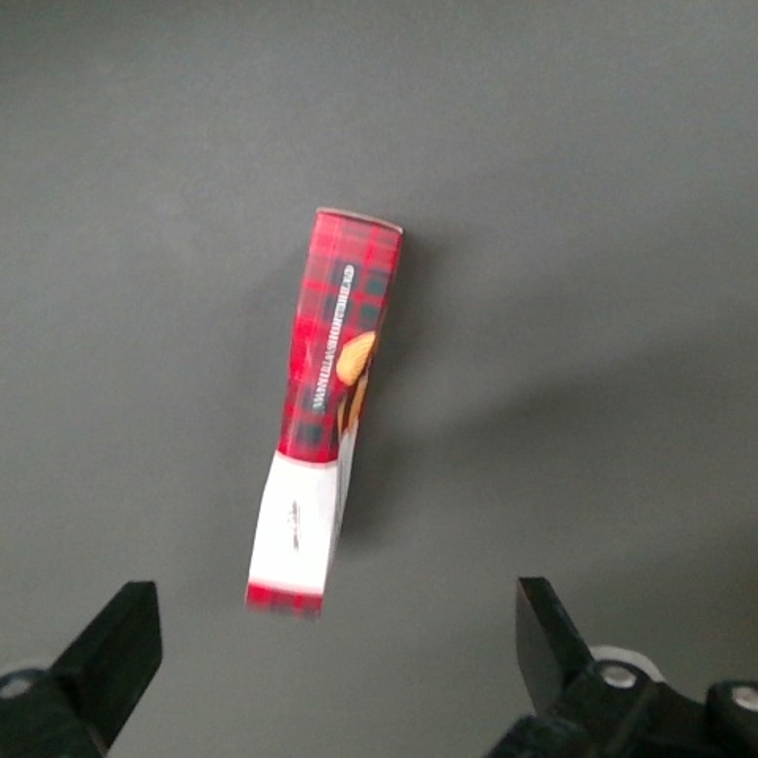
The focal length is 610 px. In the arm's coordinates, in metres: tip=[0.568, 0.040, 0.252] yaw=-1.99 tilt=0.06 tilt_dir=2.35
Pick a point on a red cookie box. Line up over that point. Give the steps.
Red cookie box: at (326, 411)
Going straight down, the gripper lands at: (360, 416)
Offset right in the image: about -0.015 m
Offset up in the image: about 0.010 m
Image right, in the arm's axes = (cos(yaw), sin(yaw)) = (cos(-1.99), sin(-1.99)) = (-0.407, -0.913)
Image up, in the arm's axes = (-sin(yaw), cos(yaw)) = (0.913, -0.407)
Move = offset right * image right + offset up * image up = -0.015 * (-0.407, -0.913) + 0.010 * (0.913, -0.407) = (0.015, 0.010) m
Goal = tip + move = (0.568, 0.040) + (0.015, 0.010) = (0.583, 0.050) m
Length of the move = sqrt(0.015^2 + 0.010^2) = 0.018 m
Already lined up (within 0.02 m)? 0.018 < 0.02, so yes
